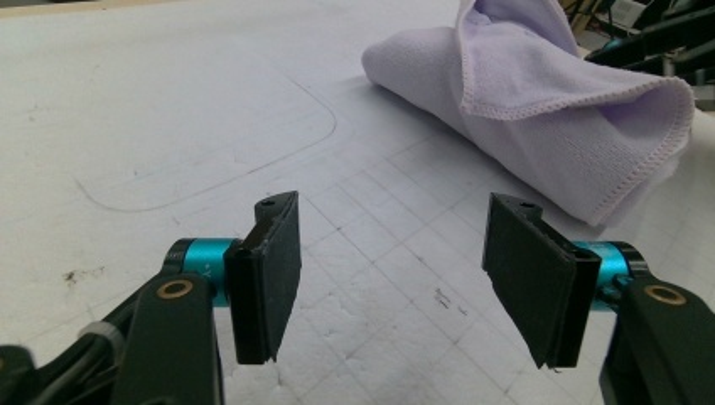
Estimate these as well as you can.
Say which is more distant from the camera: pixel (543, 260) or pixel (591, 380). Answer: pixel (591, 380)
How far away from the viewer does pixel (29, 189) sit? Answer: 16.2 cm
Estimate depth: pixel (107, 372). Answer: 6.0 cm
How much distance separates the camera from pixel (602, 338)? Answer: 15.9 cm
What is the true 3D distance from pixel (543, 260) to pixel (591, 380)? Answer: 10.5 cm
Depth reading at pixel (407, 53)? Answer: 24.2 cm
